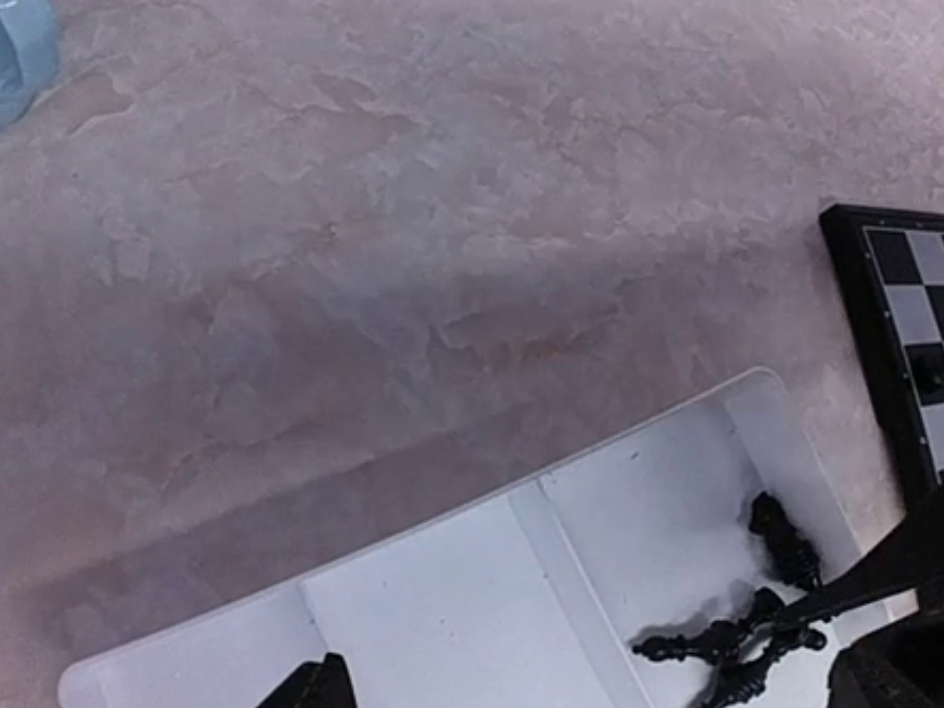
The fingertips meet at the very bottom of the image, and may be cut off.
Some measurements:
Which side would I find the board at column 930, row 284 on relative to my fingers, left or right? In the photo, the board at column 930, row 284 is found to the right of the gripper.
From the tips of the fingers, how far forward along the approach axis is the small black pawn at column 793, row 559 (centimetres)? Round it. The remaining forward travel before the fingers are even with the small black pawn at column 793, row 559 is 15cm.
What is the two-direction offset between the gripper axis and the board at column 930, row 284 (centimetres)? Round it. The alignment correction needed for the board at column 930, row 284 in the gripper's own frame is 18cm right and 5cm down.
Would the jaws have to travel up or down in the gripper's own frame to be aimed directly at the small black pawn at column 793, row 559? In the tool frame, pointing straight at the small black pawn at column 793, row 559 requires the gripper to move down.
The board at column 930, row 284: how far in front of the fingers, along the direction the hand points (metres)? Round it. Moving straight along its axis, the tool tip reaches the level of the board at column 930, row 284 after 0.28m.
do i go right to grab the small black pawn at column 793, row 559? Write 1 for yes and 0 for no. 1
